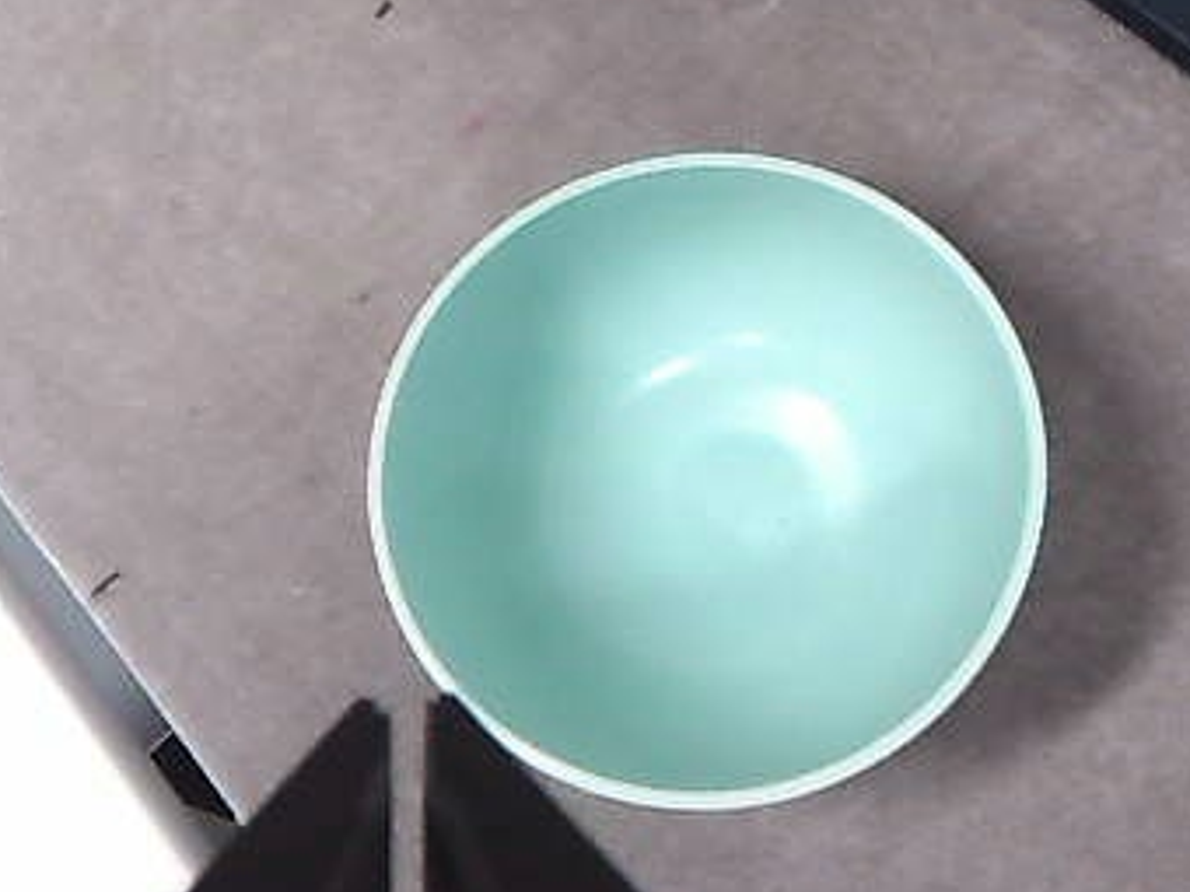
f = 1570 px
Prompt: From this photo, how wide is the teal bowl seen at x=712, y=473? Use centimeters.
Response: The breadth of the teal bowl seen at x=712, y=473 is about 11.6 centimeters.

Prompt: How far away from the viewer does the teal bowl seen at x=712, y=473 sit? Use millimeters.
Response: The range from the camera to the teal bowl seen at x=712, y=473 is 328 millimeters.

